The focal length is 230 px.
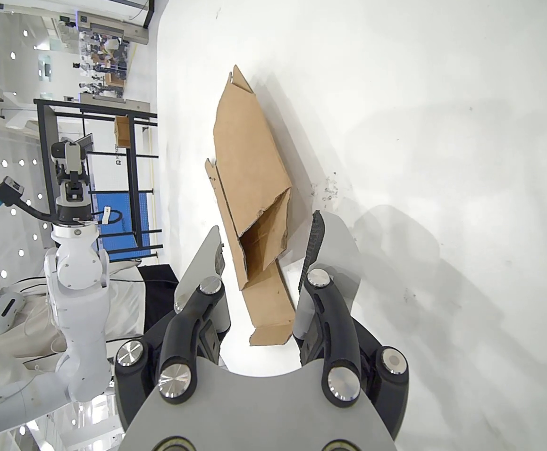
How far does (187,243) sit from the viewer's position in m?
0.437

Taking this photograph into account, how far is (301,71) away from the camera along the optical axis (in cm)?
15.2

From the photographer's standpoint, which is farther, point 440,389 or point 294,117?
point 294,117

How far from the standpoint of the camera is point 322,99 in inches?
5.56

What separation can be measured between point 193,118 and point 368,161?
0.314 m

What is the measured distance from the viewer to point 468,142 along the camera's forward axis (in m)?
0.083

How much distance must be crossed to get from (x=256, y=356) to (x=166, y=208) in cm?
44.5

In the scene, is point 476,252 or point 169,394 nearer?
point 169,394

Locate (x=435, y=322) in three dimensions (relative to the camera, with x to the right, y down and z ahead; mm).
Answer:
(74, 45, 99)

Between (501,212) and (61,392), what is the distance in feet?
2.496

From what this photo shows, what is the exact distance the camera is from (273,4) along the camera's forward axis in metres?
0.168

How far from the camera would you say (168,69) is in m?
0.433

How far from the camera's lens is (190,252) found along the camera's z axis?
0.421 meters

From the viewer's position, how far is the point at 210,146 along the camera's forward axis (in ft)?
0.969

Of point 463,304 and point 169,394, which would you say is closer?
point 169,394

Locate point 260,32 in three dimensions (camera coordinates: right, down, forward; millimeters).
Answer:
(-12, -167, 185)

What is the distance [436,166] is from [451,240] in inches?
1.28
